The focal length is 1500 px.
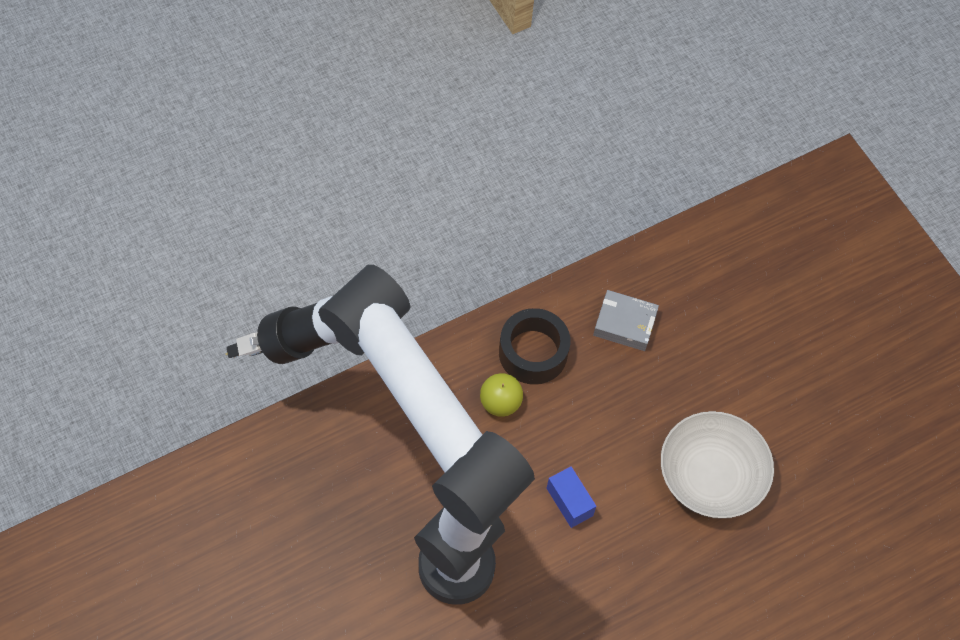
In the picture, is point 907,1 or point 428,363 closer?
point 428,363

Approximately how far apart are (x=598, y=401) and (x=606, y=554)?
0.798 ft

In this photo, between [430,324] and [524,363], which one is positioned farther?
[430,324]

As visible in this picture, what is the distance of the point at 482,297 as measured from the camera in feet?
11.13

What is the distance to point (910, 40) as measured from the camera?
3.77 m

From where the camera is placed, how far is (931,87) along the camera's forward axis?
12.170ft

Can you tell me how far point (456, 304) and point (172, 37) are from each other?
3.307 feet

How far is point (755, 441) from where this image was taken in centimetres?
224.0

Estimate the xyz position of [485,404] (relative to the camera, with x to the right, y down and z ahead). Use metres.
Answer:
(0.008, 0.127, 2.243)

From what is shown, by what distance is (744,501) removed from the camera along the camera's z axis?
2.21 m

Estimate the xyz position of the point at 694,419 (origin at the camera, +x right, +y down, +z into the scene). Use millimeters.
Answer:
(322, 149, 2246)

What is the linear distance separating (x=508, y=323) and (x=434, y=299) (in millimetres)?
1101

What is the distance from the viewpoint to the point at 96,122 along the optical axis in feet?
11.68

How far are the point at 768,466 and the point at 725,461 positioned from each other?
6.8 cm

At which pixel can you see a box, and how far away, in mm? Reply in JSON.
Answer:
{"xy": [625, 320], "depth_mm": 2327}

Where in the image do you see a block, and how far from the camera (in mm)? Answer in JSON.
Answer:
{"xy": [571, 497], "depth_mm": 2176}

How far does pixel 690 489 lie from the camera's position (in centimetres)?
223.1

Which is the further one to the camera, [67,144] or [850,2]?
[850,2]

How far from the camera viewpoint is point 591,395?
2.30 m
